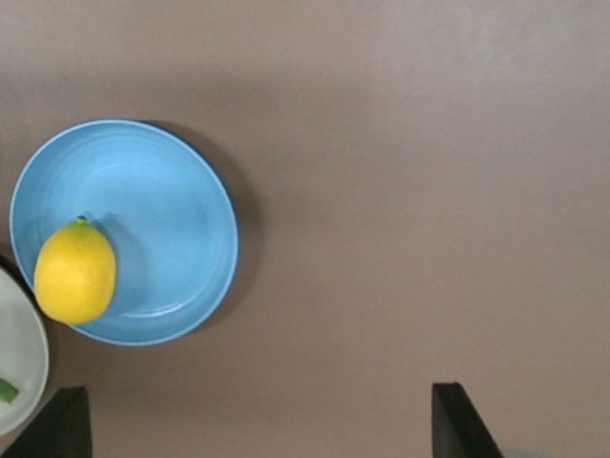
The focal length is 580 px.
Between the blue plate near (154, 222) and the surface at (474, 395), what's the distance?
Just about 0.323 metres.
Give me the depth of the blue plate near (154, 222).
Approximately 0.509 metres.
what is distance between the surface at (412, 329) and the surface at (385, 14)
Just about 0.270 metres.
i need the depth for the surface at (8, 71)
I'd estimate 0.494 metres.
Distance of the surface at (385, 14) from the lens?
I'd estimate 0.450 metres.
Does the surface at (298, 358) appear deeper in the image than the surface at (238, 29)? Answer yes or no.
Yes
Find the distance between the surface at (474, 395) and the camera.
Its depth is about 0.533 metres.
